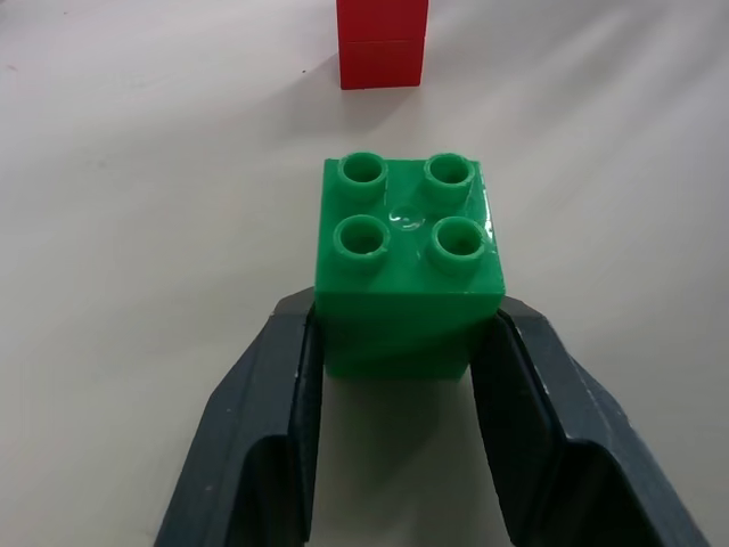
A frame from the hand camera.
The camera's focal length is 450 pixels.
Q1. The spot at (450, 213) is how far from the camera?
1) 45 mm
2) 23 mm
3) 12 mm
4) 86 mm
A1. 4

Q2. depth of the spot at (456, 295)
1) 53 mm
2) 107 mm
3) 76 mm
A2. 3

Q3. Report the depth value at the spot at (347, 318).
1) 82 mm
2) 560 mm
3) 156 mm
4) 296 mm
A3. 1

Q4. If I'm looking through this camera, how far away is the spot at (347, 243)?
1) 324 mm
2) 647 mm
3) 81 mm
4) 162 mm
A4. 3

Q5. Depth of the spot at (361, 223) from the viewer?
1) 80 mm
2) 39 mm
A5. 1

Q6. Report the depth value at the spot at (269, 144).
1) 16 mm
2) 73 mm
3) 34 mm
4) 155 mm
A6. 4

Q7. What depth would a depth sensor at the camera report for the spot at (509, 337)?
1) 77 mm
2) 132 mm
A7. 1

